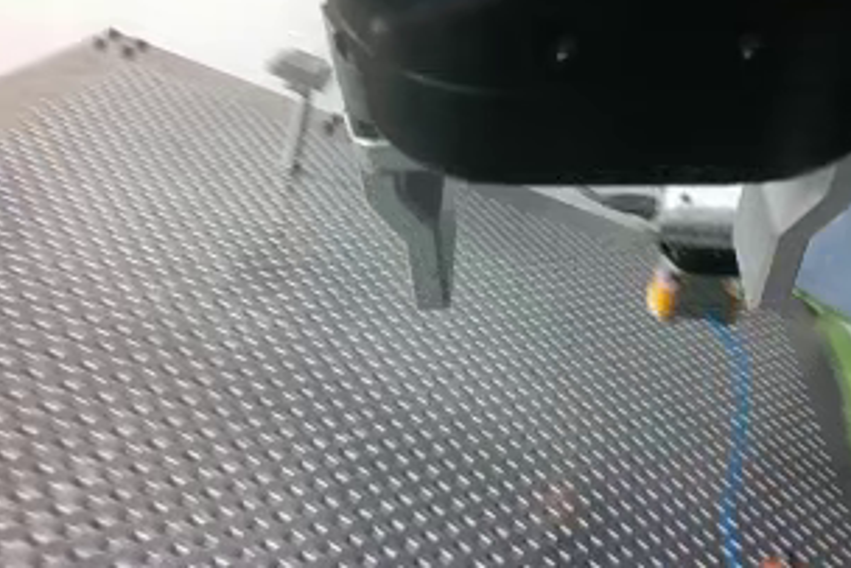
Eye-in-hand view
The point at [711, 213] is 9 inches above the table.
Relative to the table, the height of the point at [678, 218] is 8 inches.
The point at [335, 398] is 0 inches above the table.
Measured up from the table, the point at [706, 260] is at 6 inches.
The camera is 15 inches above the table.
